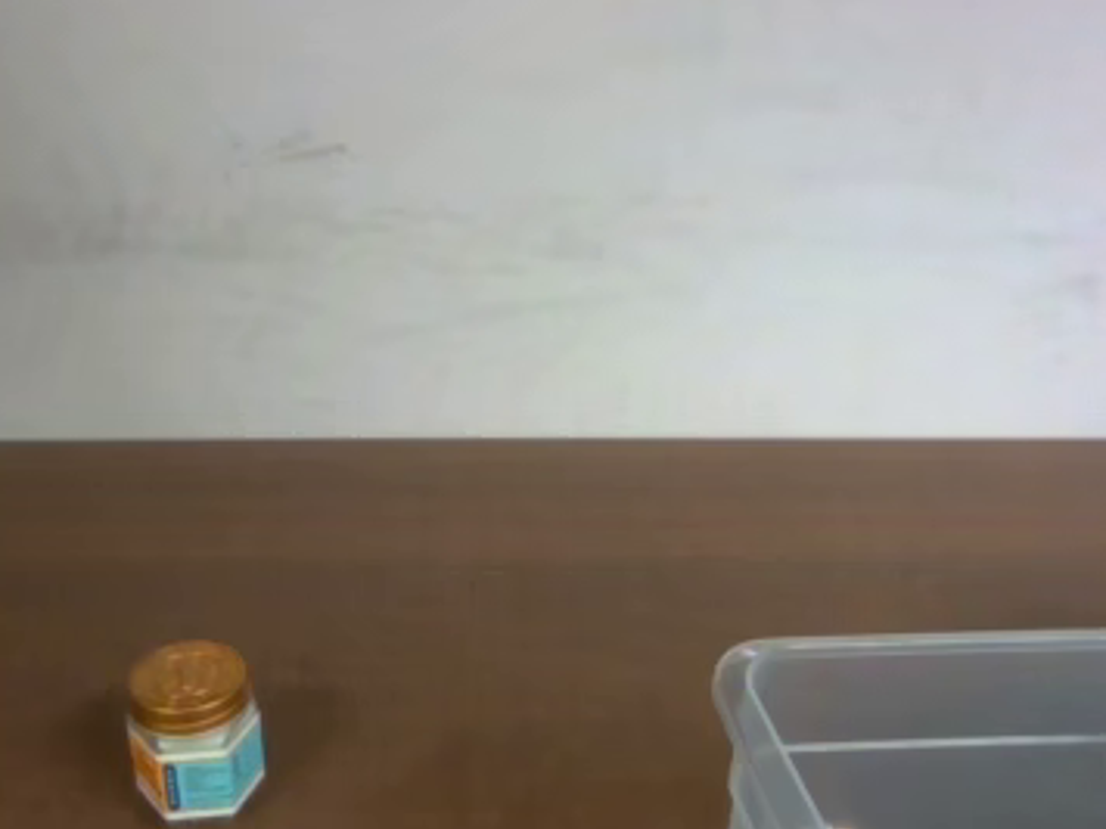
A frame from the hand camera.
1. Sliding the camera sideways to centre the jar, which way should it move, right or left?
left
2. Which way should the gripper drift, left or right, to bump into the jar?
left
